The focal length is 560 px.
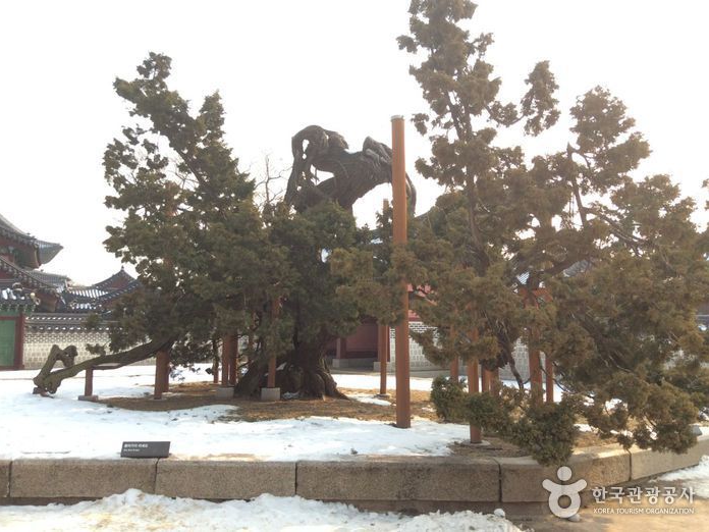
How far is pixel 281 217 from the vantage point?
33.1 ft

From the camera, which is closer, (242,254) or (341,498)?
(341,498)

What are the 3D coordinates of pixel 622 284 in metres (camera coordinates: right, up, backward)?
(2.52, -0.18, -5.28)

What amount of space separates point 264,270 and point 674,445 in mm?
6223

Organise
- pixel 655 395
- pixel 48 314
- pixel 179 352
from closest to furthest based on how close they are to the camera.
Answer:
pixel 655 395, pixel 179 352, pixel 48 314

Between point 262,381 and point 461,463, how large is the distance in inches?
257

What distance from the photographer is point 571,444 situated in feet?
16.9

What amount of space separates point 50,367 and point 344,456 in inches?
300

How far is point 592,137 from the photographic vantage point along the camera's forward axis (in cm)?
614

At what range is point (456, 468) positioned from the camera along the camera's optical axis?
537 centimetres

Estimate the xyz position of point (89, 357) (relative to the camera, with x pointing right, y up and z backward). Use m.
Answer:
(-11.38, -3.91, -24.04)

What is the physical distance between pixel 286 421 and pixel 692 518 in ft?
16.3

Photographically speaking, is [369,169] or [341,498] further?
[369,169]

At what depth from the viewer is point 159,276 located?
993cm

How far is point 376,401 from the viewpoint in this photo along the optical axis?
11.2m

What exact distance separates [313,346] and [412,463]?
20.5ft

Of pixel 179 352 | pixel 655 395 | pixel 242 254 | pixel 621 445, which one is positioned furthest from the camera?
pixel 179 352

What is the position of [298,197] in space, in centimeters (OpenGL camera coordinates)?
(-118, 146, -1192)

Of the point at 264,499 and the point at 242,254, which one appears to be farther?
the point at 242,254

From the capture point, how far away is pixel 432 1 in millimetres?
6423

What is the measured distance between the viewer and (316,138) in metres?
11.3

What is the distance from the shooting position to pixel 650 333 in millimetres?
5811

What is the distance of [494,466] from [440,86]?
4.04 m
